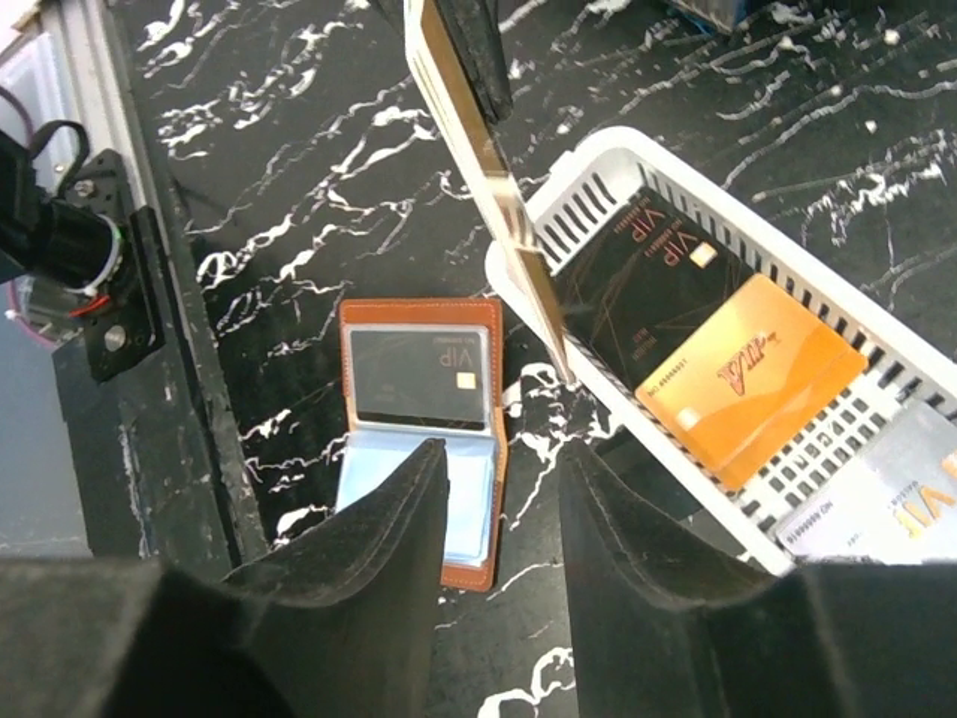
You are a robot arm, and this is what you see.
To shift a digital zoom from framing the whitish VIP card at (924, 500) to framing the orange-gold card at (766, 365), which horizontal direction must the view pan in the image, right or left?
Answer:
left
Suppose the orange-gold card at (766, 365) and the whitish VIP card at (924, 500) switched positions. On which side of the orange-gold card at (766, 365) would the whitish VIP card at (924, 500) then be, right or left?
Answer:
left
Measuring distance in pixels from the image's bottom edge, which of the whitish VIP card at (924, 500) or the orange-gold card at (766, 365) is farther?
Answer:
the orange-gold card
